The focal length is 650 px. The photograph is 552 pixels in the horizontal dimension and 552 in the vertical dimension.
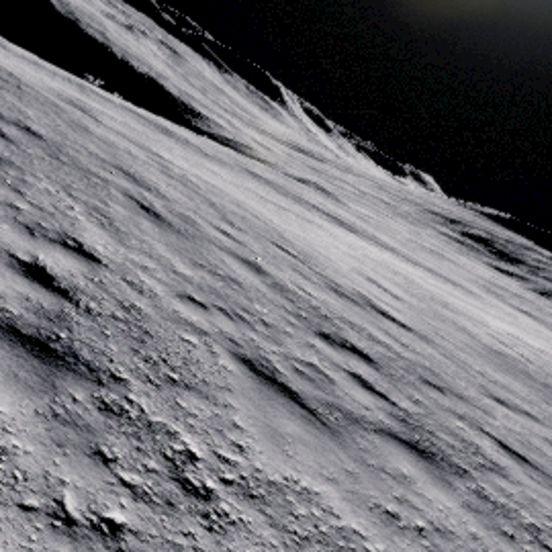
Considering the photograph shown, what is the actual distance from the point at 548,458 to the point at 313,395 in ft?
14.9

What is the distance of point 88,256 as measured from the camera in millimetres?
6375

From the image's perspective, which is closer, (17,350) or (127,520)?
(127,520)

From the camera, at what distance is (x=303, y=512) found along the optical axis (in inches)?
179

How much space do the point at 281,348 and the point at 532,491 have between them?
125 inches

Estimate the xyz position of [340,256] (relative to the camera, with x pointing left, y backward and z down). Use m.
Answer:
(-1.49, -16.55, -0.53)

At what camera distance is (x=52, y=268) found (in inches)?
221

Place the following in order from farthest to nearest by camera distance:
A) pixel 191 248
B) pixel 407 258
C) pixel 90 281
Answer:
pixel 407 258
pixel 191 248
pixel 90 281

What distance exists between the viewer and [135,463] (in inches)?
153

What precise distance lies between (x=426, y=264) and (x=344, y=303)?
5422cm

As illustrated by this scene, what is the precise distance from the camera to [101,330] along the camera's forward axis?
5132 mm

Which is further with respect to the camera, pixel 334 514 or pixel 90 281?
pixel 90 281

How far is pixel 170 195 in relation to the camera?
11250 mm

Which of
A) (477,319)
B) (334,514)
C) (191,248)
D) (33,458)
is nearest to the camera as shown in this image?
(33,458)

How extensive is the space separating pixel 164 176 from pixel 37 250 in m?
6.99

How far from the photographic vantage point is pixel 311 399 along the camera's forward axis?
6.45 metres

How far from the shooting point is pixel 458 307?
2199 cm

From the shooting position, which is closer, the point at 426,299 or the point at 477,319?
the point at 426,299

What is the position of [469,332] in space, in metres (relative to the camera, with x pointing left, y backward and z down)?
(-4.48, -16.51, 1.27)

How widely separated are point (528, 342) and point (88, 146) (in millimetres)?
18229

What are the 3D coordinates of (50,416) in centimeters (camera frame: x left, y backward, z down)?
(135, -378, 82)

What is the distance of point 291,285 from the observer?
1026 centimetres

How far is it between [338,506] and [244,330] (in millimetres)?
2567
